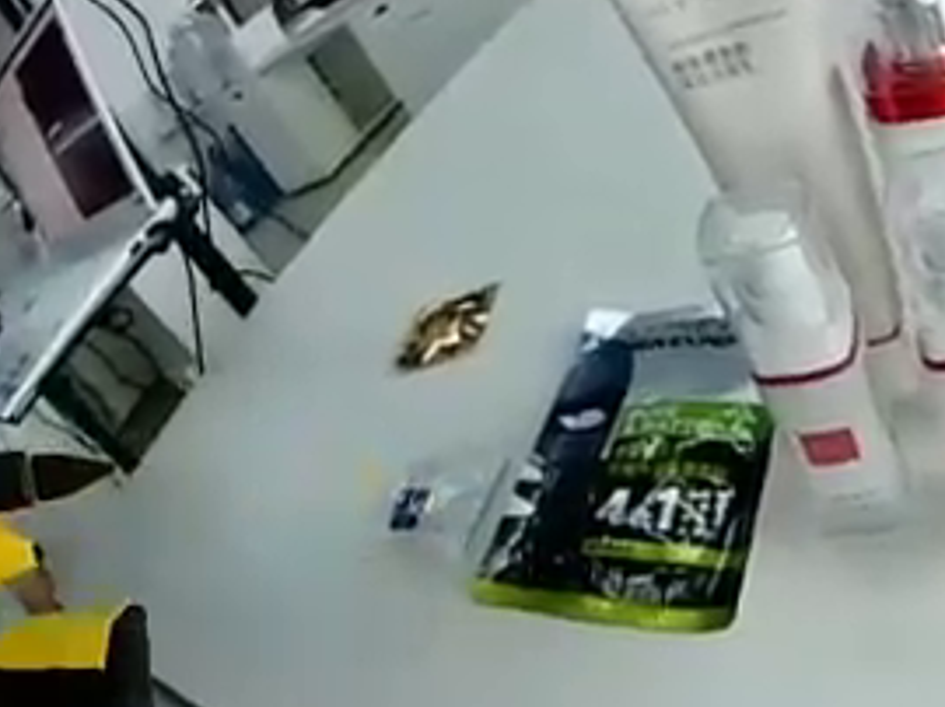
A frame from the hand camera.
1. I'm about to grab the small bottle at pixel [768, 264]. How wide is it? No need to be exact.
0.03 m
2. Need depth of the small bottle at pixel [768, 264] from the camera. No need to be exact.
0.16 m
